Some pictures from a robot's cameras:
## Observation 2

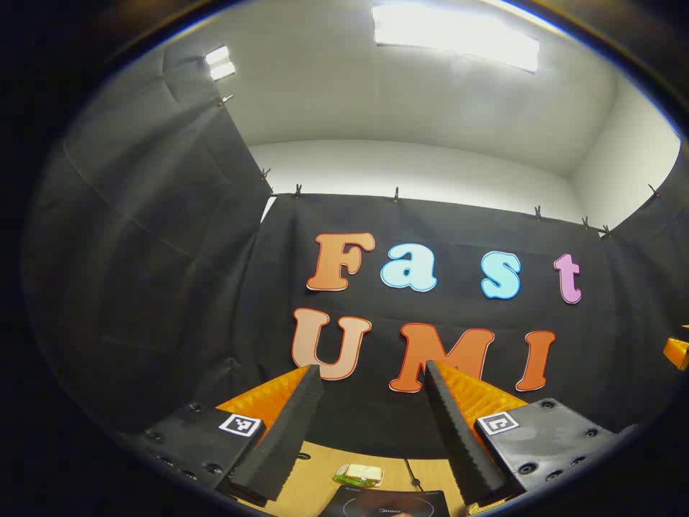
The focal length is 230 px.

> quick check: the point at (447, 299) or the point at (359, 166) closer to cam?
the point at (447, 299)
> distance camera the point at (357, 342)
75.7 centimeters
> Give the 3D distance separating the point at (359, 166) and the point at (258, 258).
162.2 centimeters
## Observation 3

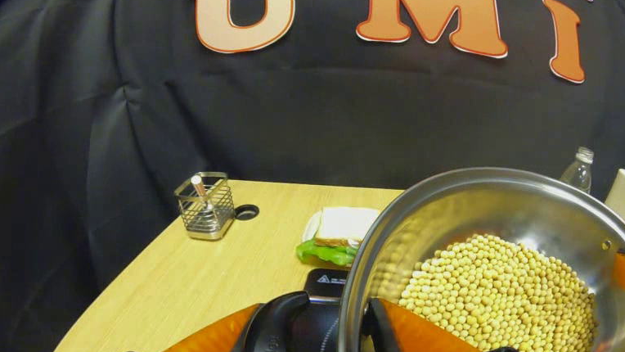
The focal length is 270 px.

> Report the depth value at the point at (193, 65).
55.6 centimeters
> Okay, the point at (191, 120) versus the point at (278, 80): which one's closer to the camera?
the point at (278, 80)
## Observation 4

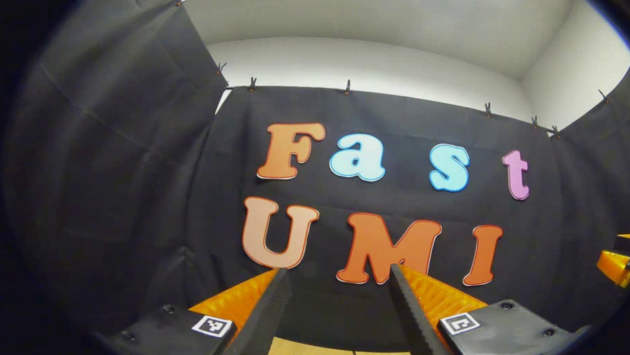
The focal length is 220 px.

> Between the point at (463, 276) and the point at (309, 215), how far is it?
64.1 centimeters
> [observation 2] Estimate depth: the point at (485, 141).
187.2 centimeters
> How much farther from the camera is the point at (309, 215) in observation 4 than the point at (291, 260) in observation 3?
39.8 centimeters
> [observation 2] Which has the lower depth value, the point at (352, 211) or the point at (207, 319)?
the point at (207, 319)
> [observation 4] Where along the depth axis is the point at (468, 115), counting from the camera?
82.0 centimeters
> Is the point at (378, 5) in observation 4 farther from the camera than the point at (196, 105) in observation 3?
yes
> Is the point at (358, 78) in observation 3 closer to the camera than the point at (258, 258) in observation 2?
yes
